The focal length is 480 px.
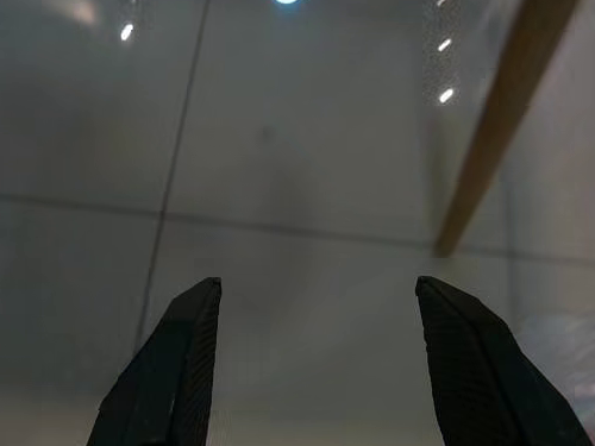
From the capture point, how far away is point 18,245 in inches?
31.49

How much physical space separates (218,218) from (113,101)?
0.287 m

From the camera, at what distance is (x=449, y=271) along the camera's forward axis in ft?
2.654

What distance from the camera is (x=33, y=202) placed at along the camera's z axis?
31.97 inches

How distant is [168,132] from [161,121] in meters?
0.025

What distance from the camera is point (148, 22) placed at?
89.9 cm

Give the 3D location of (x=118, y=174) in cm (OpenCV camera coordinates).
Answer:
(-30.9, -8.3, 82.2)

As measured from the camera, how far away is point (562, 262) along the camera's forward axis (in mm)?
824

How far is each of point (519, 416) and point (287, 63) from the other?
2.893ft

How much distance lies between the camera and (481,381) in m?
0.079

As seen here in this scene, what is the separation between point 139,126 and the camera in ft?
2.766

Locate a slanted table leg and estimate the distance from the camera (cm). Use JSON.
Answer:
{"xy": [507, 96], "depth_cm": 44.6}

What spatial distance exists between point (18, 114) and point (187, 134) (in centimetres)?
30.8

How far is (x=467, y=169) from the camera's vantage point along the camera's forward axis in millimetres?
568

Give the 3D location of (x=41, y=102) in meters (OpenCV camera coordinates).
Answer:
(-0.460, -0.215, 0.850)
